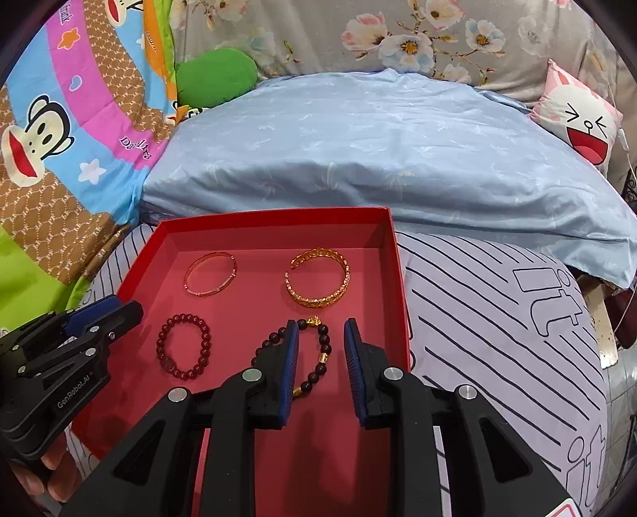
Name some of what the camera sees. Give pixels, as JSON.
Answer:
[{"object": "pink laughing-face pillow", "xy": [577, 115]}]

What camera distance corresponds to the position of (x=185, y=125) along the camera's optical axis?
22.28 inches

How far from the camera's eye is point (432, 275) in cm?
20.6

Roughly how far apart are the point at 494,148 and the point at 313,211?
369 millimetres

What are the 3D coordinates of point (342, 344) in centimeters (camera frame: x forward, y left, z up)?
(17.6, -1.7, -5.7)

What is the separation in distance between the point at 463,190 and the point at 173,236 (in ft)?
1.174

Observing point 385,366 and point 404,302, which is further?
point 404,302

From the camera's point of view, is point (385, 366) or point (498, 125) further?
point (498, 125)

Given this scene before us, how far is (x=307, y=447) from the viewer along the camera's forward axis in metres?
0.129

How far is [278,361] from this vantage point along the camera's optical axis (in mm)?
88

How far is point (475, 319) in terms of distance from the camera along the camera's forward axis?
0.171m

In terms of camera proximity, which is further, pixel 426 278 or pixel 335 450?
pixel 426 278

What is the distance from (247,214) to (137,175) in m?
0.346

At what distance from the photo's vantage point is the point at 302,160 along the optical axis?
300 mm

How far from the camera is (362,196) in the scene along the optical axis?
1.017 ft

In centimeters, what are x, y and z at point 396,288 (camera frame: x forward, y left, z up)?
(15.9, -5.1, -1.4)

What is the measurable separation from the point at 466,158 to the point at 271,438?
40.0 centimetres

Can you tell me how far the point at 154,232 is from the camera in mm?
220
